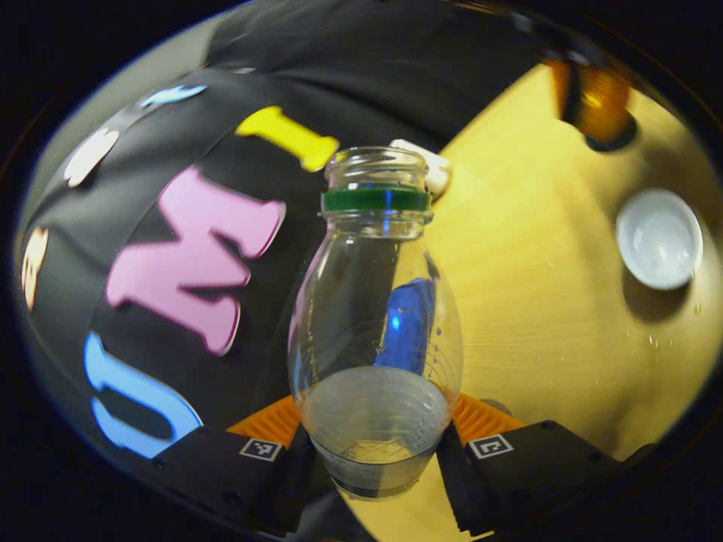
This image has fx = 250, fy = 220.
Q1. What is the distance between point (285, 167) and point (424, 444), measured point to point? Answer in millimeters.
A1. They're about 566 millimeters apart.

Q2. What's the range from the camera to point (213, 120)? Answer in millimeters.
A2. Looks like 436 millimeters.

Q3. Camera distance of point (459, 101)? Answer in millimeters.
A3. I'd estimate 482 millimeters.

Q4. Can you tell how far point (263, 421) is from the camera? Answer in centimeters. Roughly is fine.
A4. Close to 8 centimeters.

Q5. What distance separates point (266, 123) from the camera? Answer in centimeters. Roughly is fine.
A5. The camera is 47 centimeters from point (266, 123).

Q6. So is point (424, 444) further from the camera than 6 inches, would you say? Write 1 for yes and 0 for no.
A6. 0

